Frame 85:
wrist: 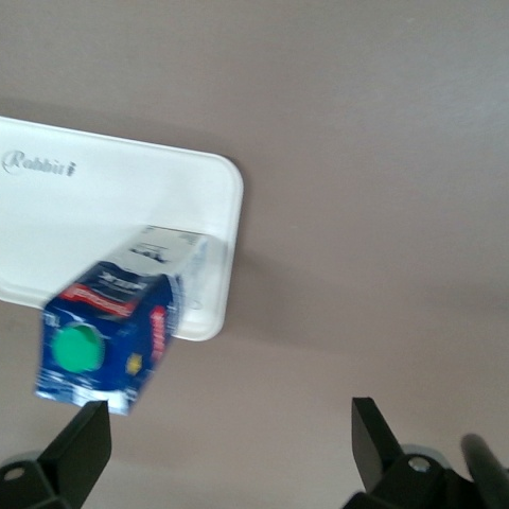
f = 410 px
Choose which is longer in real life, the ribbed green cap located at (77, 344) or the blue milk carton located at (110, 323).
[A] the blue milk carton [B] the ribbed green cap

A

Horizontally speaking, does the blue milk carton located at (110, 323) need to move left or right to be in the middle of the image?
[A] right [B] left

A

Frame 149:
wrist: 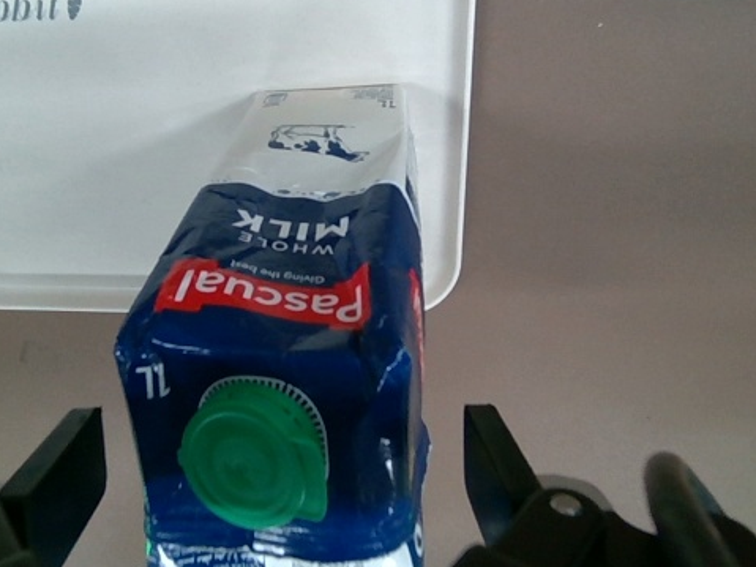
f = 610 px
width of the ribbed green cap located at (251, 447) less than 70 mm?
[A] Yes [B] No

A

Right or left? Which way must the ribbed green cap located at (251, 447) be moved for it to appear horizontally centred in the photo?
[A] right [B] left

A

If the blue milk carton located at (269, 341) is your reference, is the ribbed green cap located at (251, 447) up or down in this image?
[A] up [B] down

B

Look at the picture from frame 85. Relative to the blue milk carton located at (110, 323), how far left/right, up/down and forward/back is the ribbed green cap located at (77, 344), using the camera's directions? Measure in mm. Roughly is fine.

left 19 mm, down 12 mm and back 9 mm

